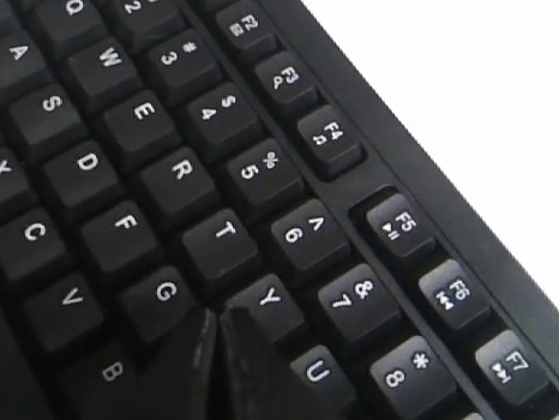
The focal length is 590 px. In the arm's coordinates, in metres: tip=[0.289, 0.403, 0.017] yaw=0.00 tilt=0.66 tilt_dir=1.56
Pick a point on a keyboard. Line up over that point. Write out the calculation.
Keyboard: pixel (85, 147)
Spot straight below the gripper: (215, 382)
Offset right in the picture ≈ -0.032 m
Offset up in the picture ≈ 0.055 m
Picture right, in the arm's axes = (cos(yaw), sin(yaw)) = (cos(0.00), sin(0.00)) = (1.000, 0.000)
Picture up, in the arm's axes = (-sin(yaw), cos(yaw)) = (0.000, 1.000)
Move = offset right × picture right + offset up × picture up = -0.032 × (1.000, 0.000) + 0.055 × (0.000, 1.000) = (-0.032, 0.055) m
Goal = tip + move = (0.289, 0.403) + (-0.032, 0.055) = (0.257, 0.458) m
Distance to move = √((-0.032)² + 0.055²) = 0.064 m
Already lined up (within 0.02 m)? 0.064 ≥ 0.02, so no
